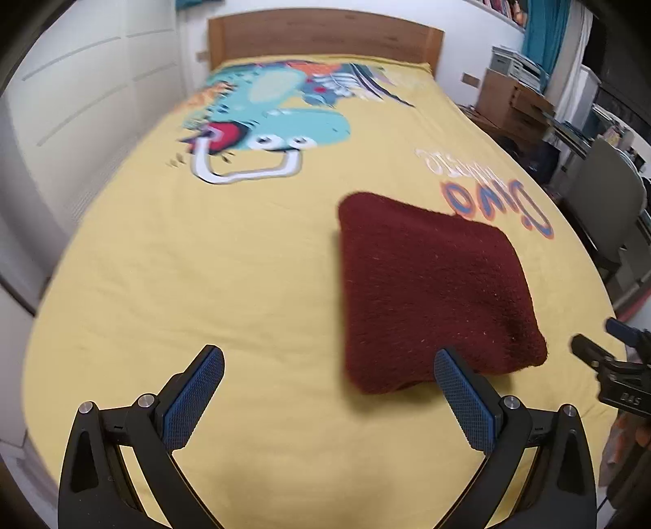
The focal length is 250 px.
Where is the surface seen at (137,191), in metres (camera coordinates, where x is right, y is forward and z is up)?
(-0.441, 0.431, 0.194)

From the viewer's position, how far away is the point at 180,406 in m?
0.067

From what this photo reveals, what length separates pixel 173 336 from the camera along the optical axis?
26.3 cm

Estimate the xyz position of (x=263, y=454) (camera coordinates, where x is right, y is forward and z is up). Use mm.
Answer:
(-66, 201, -181)

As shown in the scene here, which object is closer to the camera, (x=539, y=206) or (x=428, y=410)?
(x=428, y=410)

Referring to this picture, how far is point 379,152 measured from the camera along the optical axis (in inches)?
20.67

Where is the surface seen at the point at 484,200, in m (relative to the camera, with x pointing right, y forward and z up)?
(0.339, 0.452, 0.163)

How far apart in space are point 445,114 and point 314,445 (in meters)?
1.213

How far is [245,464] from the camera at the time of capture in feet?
0.633

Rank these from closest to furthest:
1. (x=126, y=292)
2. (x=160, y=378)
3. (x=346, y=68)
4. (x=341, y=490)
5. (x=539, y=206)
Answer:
(x=341, y=490)
(x=160, y=378)
(x=126, y=292)
(x=539, y=206)
(x=346, y=68)

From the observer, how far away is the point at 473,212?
16.73 inches

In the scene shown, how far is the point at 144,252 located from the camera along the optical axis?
33.3cm

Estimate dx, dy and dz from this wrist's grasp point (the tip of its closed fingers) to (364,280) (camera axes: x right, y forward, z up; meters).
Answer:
(0.036, 0.116, 0.030)

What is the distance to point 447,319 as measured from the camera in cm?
23.0

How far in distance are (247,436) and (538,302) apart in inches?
18.72

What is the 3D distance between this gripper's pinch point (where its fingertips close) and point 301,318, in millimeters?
164

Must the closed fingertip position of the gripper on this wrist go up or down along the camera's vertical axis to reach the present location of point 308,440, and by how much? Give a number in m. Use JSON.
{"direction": "down", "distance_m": 0.132}

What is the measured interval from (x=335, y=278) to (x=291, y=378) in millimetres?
137

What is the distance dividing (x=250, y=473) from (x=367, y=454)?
0.400 ft

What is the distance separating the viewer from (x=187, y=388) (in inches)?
2.91

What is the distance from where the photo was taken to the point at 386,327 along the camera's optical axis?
0.722 feet

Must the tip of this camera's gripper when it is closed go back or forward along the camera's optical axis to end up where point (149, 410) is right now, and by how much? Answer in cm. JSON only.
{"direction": "back", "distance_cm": 7.3}

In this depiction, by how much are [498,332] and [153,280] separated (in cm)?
45.8

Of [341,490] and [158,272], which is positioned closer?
[341,490]

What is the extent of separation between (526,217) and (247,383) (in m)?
0.646

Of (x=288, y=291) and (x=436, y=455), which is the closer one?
(x=436, y=455)

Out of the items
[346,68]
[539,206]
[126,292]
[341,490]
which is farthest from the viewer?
[346,68]
